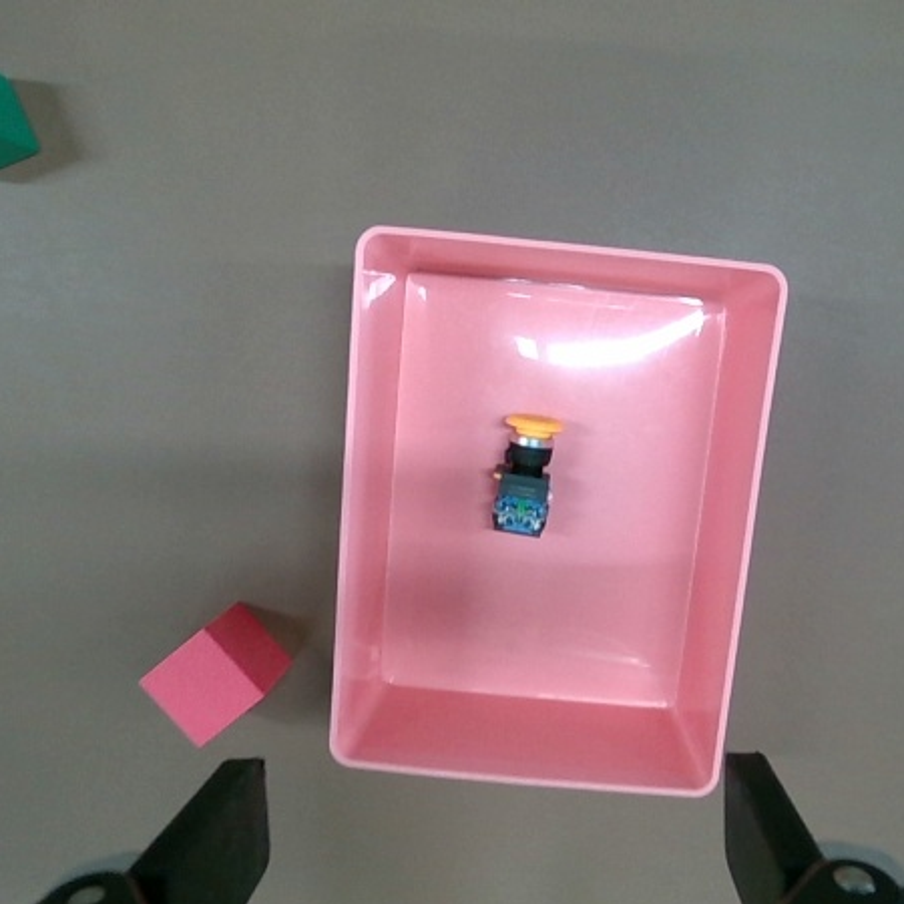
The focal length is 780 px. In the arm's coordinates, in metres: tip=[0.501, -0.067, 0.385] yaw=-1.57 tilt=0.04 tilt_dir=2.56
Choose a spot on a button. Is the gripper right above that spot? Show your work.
Button: pixel (527, 471)
Spot straight below the gripper: (536, 496)
Offset right in the picture: about -0.005 m
Offset up in the picture: about 0.016 m
Picture right, in the arm's axes = (cos(yaw), sin(yaw)) = (cos(-1.57), sin(-1.57)) = (0.001, -1.000)
Picture up, in the arm's axes = (-sin(yaw), cos(yaw)) = (1.000, 0.001)
Move = offset right * picture right + offset up * picture up = -0.005 * (0.001, -1.000) + 0.016 * (1.000, 0.001) = (0.016, 0.005) m
Goal = tip + move = (0.501, -0.067) + (0.016, 0.005) = (0.517, -0.062) m
Length of the move = sqrt(0.016^2 + 0.005^2) = 0.017 m
Lined up (within 0.02 m)? 0.017 < 0.02, so yes
